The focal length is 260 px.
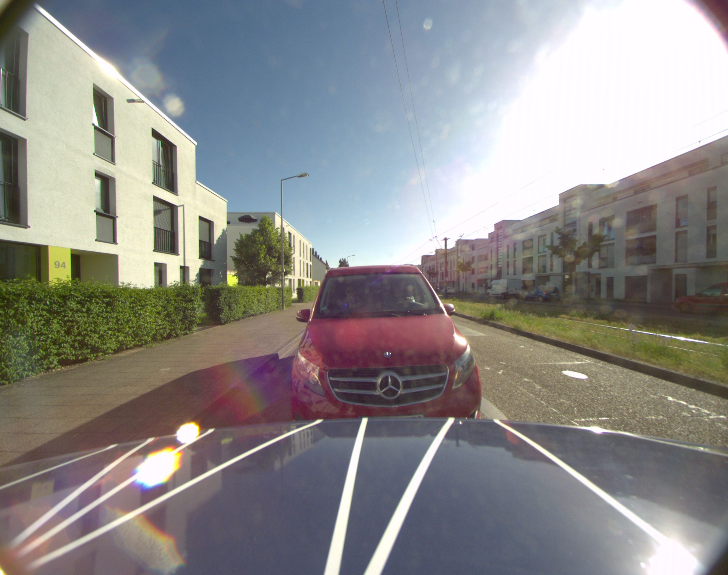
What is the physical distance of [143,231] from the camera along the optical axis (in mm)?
10322

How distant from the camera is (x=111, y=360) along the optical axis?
18.0ft

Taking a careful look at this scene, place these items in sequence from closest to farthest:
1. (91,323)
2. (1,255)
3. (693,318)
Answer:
1. (91,323)
2. (1,255)
3. (693,318)

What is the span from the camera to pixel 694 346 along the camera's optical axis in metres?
6.70

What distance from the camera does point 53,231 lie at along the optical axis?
731 cm

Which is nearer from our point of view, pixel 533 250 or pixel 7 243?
pixel 7 243

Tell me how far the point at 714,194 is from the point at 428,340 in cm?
3030

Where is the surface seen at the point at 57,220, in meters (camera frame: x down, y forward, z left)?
(-2.02, 7.40, 8.92)

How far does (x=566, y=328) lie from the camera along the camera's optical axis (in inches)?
347

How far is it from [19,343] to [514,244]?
162 feet

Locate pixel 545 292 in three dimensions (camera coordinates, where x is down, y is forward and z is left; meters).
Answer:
(0.24, 24.85, -17.54)

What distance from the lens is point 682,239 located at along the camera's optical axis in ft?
66.8

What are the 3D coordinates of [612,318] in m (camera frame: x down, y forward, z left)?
(1.33, 12.18, -11.78)

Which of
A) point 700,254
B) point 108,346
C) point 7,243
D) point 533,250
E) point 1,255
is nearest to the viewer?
point 108,346

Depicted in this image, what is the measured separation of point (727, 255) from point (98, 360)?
33296mm

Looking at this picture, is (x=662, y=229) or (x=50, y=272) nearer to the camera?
(x=50, y=272)

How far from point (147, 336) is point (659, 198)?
116 ft

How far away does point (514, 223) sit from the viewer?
146ft

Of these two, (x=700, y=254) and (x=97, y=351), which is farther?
(x=700, y=254)

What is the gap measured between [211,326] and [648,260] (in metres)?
34.0

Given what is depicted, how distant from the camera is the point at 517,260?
41721 millimetres

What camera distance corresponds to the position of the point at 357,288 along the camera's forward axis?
363 cm

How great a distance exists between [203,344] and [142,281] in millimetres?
5784
